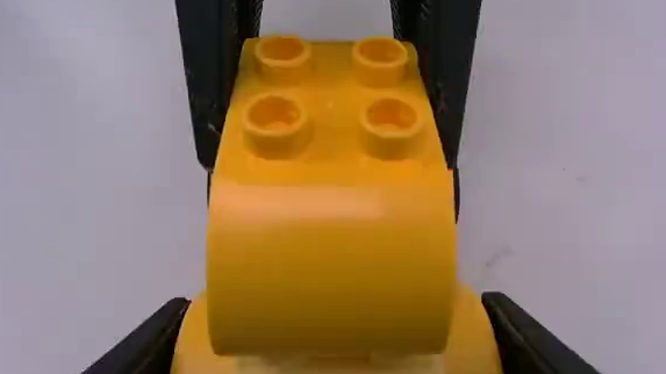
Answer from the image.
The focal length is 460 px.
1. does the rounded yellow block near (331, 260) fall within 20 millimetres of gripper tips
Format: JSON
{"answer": false}
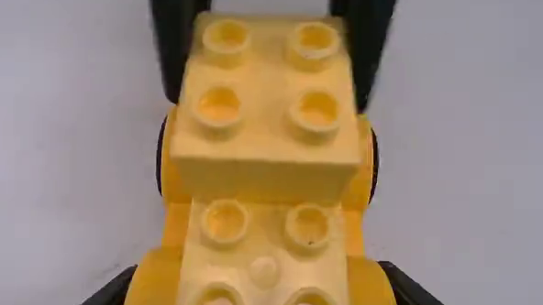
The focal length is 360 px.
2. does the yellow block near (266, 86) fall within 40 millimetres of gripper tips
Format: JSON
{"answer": false}
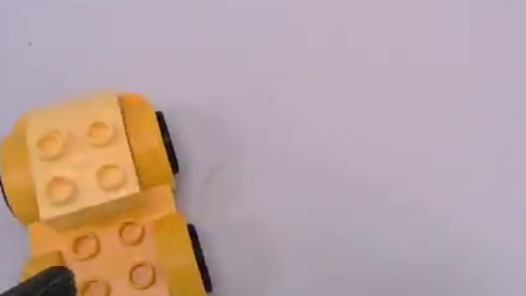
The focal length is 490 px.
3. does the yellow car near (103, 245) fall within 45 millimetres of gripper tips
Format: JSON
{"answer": false}
